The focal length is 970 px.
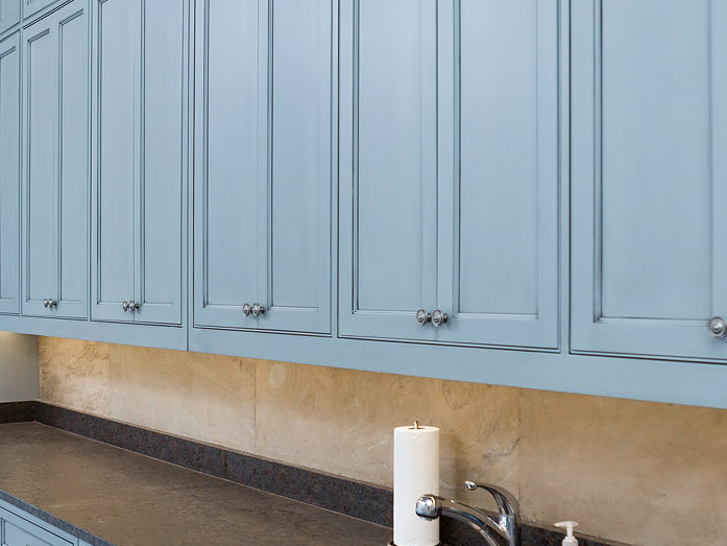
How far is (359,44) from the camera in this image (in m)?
2.05

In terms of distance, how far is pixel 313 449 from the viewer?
2791mm

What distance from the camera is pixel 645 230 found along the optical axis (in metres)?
1.44

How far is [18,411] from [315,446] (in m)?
2.17

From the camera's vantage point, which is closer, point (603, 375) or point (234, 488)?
point (603, 375)

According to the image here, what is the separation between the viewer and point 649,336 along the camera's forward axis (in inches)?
56.1

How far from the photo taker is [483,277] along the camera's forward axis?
174 cm

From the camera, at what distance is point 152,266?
2.86 metres

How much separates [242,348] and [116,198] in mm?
882

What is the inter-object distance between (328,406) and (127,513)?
608 mm

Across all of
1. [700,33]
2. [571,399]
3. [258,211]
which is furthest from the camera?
[258,211]

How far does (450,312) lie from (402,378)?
66cm

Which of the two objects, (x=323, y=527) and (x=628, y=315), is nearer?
(x=628, y=315)

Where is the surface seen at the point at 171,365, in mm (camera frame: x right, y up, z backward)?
(-681, -331, -3506)

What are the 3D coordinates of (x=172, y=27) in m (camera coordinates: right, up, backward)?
(-0.53, 0.69, -2.78)

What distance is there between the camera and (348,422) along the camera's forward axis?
2.65 metres

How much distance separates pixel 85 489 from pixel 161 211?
2.92 ft

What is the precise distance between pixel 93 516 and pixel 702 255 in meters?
1.88

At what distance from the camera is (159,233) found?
2.82 metres

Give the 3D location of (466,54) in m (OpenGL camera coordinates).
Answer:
(0.19, 0.40, -1.78)

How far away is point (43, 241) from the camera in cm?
359

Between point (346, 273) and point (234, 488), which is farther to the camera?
point (234, 488)

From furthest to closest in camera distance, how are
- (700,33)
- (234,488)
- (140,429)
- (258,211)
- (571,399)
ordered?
(140,429) → (234,488) → (258,211) → (571,399) → (700,33)
